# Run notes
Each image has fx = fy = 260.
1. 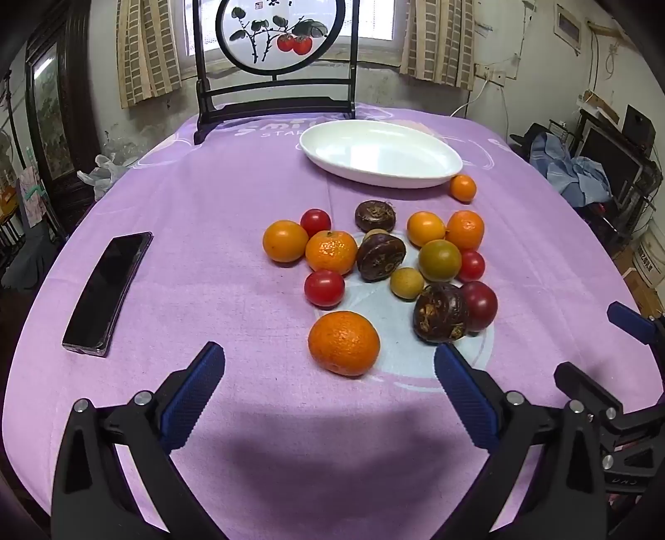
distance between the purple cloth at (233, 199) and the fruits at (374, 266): 20 centimetres
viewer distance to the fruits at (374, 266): 20 centimetres
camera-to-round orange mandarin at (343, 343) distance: 14 centimetres
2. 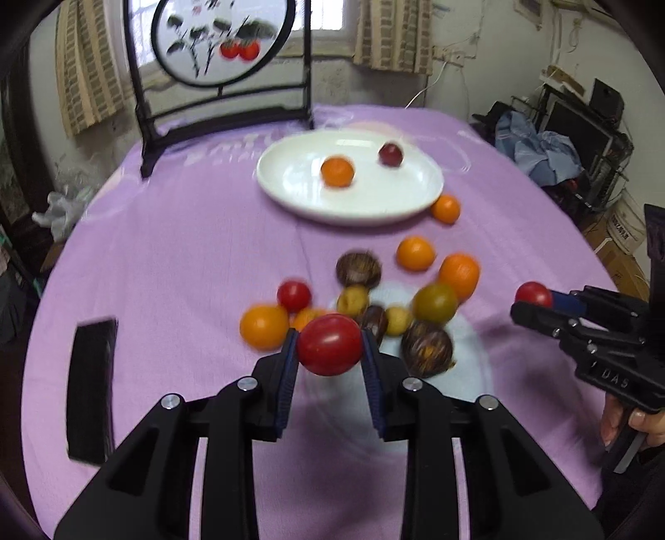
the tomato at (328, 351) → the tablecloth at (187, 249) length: 23 centimetres
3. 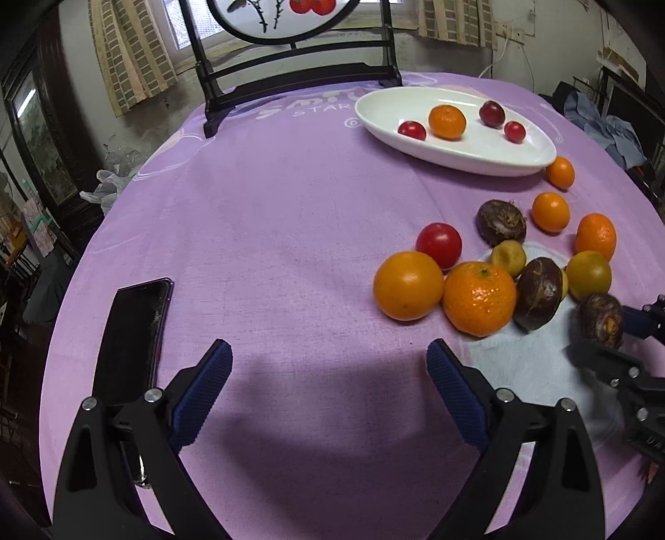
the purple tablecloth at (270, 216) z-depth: 20 centimetres
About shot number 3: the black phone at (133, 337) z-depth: 15 centimetres
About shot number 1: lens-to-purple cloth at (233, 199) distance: 29 centimetres
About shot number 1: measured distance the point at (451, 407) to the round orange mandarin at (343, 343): 9 centimetres
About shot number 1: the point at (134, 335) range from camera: 17 centimetres
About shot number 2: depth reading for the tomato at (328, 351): 10 centimetres
